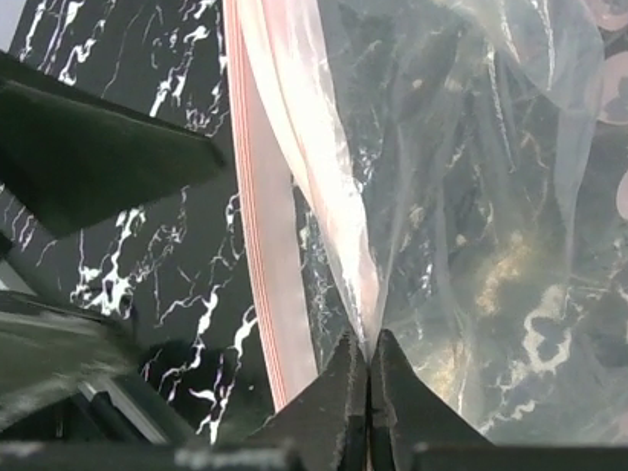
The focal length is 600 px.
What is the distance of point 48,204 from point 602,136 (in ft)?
0.76

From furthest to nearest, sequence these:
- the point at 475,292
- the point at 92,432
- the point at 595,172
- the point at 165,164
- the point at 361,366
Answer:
the point at 92,432 > the point at 475,292 > the point at 595,172 > the point at 165,164 > the point at 361,366

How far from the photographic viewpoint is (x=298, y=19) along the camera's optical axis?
150mm

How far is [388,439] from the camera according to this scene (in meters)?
0.08

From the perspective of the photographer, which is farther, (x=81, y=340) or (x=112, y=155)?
(x=112, y=155)

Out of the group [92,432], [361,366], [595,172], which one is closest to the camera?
[361,366]

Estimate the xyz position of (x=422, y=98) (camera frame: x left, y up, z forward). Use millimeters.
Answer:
(-57, 71, 310)

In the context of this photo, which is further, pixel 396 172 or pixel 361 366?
pixel 396 172

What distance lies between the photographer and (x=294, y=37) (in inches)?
5.89

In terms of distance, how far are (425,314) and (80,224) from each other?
6.77 inches

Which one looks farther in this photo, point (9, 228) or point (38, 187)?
point (9, 228)

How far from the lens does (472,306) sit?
0.963 ft

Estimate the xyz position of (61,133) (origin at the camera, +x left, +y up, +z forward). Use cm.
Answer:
(7.7, 3.1, 19.4)

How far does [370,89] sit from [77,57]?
31.0 centimetres

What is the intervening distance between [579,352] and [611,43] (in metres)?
0.14

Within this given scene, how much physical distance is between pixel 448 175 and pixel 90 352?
21.8cm

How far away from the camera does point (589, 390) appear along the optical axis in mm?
257

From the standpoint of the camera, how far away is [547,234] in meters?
0.28

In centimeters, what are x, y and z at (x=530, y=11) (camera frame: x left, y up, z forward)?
(-10.7, 11.0, 28.8)

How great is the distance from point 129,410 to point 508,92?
0.33m

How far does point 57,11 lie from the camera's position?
21.32 inches

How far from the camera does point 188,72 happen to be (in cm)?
43.5

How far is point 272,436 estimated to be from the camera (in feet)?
0.27
